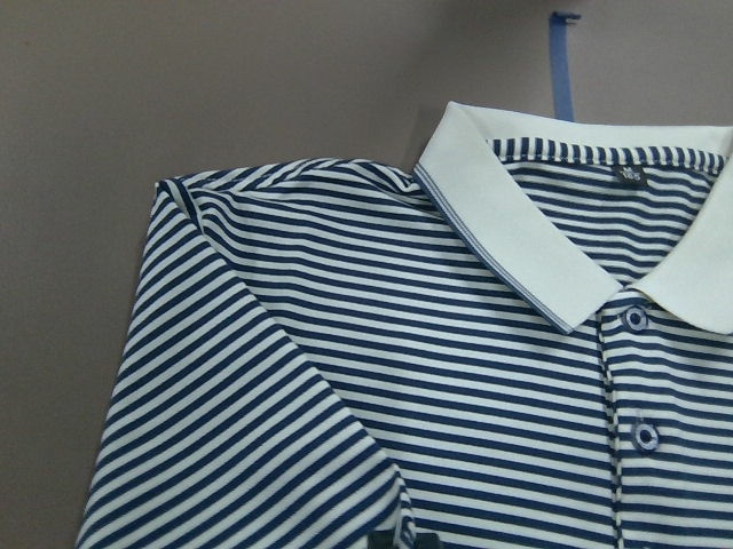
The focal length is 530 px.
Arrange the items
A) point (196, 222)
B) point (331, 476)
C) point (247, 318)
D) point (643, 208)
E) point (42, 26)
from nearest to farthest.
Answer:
point (331, 476) < point (247, 318) < point (196, 222) < point (643, 208) < point (42, 26)

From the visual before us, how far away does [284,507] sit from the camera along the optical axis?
17.8 centimetres

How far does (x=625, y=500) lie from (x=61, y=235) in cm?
25.1

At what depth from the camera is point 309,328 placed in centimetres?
21.7

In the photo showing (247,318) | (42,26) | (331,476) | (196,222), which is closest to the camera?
(331,476)

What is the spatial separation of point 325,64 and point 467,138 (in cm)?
9.0

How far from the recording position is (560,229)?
24.7cm

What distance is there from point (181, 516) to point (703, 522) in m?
0.191

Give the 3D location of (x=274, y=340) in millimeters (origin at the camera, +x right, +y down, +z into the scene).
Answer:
(-35, 23, 198)

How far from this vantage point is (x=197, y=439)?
0.618 feet

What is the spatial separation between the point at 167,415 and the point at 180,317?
0.037 m

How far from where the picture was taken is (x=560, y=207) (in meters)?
0.251

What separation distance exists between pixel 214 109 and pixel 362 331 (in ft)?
0.441

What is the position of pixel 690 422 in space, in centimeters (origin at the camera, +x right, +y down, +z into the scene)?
(13.0, 5.9, 21.4)

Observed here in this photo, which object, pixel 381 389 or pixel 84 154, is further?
pixel 84 154

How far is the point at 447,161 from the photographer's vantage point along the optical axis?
23.9 cm

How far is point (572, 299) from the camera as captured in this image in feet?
0.736

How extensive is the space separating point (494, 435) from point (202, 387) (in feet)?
0.367

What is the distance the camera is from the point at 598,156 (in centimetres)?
25.5

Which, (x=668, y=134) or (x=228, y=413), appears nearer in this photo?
(x=228, y=413)

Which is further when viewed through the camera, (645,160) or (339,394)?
(645,160)

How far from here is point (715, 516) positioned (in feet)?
0.659

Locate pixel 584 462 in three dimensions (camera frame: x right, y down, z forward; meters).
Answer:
(0.083, 0.071, 0.204)
